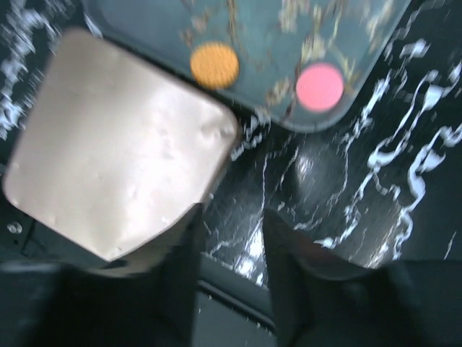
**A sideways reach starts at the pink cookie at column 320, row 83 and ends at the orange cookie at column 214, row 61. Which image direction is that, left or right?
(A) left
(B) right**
A

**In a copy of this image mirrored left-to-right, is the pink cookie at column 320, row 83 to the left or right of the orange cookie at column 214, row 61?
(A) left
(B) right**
A

